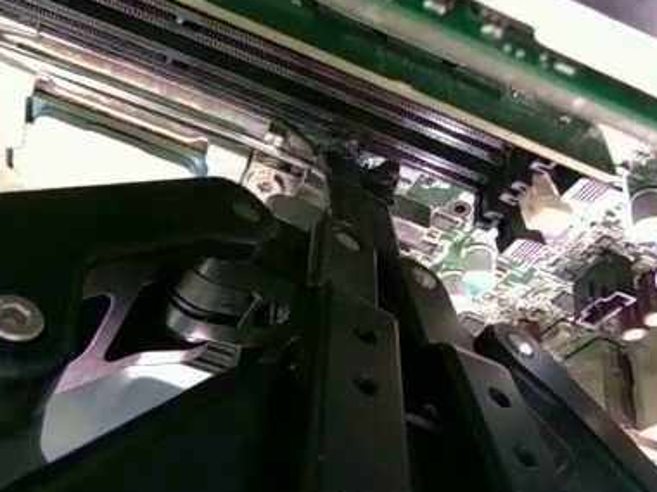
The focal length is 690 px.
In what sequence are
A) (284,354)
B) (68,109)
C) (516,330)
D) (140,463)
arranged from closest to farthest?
1. (140,463)
2. (284,354)
3. (516,330)
4. (68,109)

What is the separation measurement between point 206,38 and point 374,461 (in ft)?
0.302

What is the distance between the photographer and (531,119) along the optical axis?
107 millimetres

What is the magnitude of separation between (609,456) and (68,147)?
0.414 feet

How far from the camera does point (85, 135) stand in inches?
5.95

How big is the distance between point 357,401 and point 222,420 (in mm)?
15

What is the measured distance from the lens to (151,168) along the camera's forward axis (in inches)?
6.17

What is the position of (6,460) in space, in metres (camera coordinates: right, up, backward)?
(-0.033, -0.022, -0.068)

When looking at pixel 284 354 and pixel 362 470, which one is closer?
pixel 362 470

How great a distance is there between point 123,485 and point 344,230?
67 mm

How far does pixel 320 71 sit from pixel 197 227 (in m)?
0.048

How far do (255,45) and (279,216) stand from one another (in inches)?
1.35

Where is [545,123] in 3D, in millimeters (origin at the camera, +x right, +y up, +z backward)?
(33, 19, -108)

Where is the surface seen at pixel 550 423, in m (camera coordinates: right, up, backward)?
(0.035, -0.028, -0.109)

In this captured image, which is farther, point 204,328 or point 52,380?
point 204,328

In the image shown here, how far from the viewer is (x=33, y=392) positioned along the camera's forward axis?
0.227 feet

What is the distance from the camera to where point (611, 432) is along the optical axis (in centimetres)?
10.7

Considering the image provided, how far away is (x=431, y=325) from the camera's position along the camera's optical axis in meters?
0.111

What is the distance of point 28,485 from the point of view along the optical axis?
2.34 inches

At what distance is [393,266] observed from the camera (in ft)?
0.408

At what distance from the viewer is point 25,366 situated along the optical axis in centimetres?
6.7

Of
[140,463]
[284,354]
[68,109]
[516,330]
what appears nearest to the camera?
[140,463]

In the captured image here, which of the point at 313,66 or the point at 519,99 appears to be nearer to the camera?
the point at 519,99
